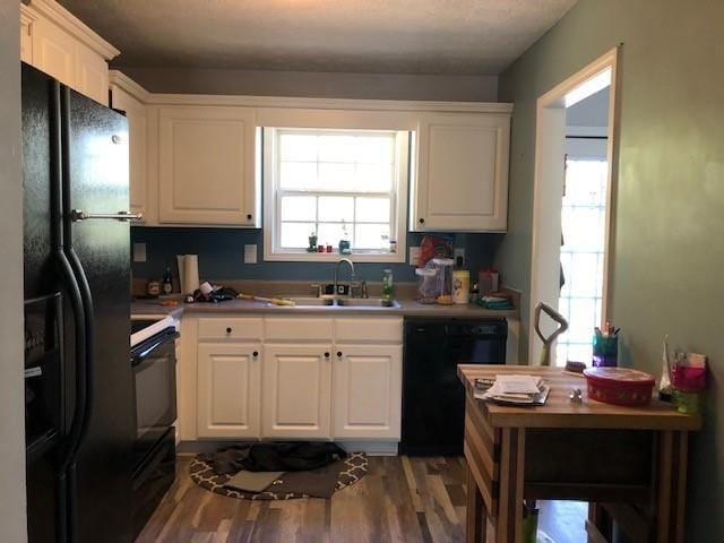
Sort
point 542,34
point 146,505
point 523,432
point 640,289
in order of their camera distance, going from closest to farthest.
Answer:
point 523,432 < point 640,289 < point 146,505 < point 542,34

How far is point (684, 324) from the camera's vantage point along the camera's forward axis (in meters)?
1.64

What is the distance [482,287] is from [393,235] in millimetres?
716

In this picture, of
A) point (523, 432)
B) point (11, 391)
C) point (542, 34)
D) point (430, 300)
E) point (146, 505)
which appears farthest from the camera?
point (430, 300)

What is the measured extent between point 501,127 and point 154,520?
9.56 ft

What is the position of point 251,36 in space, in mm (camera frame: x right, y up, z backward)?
(-608, 1294, -3020)

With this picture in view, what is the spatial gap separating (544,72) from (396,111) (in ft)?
3.02

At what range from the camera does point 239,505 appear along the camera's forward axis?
268 centimetres

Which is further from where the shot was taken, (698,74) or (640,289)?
(640,289)

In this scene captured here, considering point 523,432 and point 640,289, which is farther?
point 640,289

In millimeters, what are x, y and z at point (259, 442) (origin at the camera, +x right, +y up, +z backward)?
(-614, -1028, -3285)

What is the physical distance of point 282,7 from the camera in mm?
2615

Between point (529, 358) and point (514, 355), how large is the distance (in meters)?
0.23

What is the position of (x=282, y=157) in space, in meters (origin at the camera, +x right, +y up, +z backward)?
(-0.55, 0.79, -3.79)

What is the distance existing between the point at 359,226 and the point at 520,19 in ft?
5.55

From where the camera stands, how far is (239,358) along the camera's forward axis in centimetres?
320

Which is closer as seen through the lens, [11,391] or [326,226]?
[11,391]

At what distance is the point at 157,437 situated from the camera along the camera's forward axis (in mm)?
2553

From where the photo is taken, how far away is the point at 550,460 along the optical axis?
1.75 metres

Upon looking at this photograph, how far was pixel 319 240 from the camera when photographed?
3863 mm

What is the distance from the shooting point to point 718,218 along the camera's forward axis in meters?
1.50

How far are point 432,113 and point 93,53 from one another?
6.28 feet

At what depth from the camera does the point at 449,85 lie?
372 centimetres
